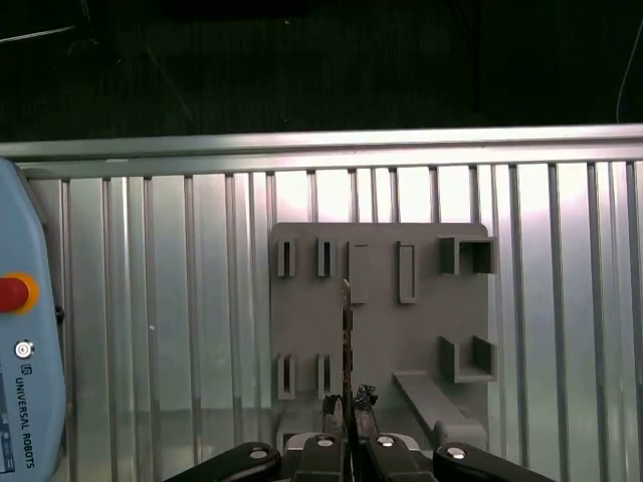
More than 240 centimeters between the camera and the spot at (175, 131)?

no

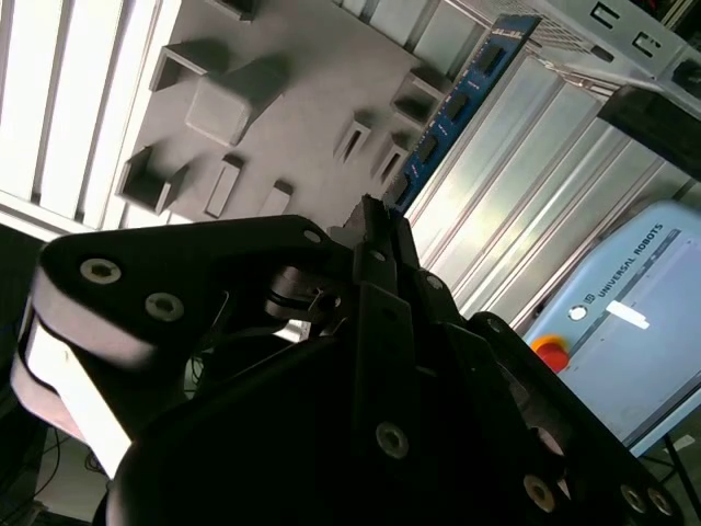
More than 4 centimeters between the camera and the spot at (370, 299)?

yes

